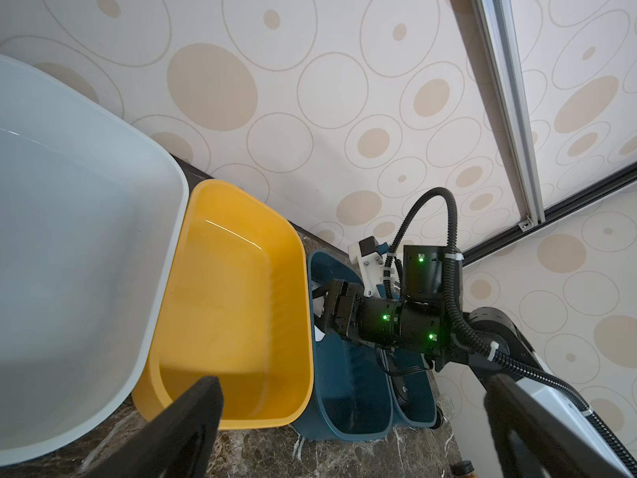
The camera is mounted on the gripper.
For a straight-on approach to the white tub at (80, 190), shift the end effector 25.5 centimeters to the left and 1.4 centimeters up.
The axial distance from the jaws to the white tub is 18.0 centimeters.
